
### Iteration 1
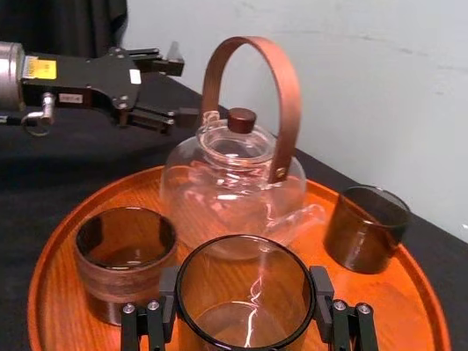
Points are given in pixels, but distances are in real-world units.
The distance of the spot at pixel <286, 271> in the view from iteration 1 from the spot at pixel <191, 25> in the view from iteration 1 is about 64cm.

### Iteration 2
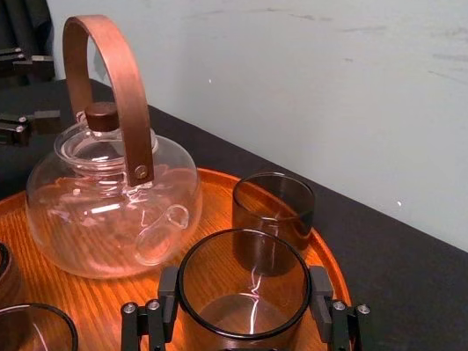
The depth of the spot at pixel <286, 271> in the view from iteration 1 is 19cm.
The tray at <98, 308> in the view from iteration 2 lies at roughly 25cm from the camera.
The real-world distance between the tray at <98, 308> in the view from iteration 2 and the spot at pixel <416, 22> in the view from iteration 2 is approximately 35cm.
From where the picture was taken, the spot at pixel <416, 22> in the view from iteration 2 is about 29cm away.
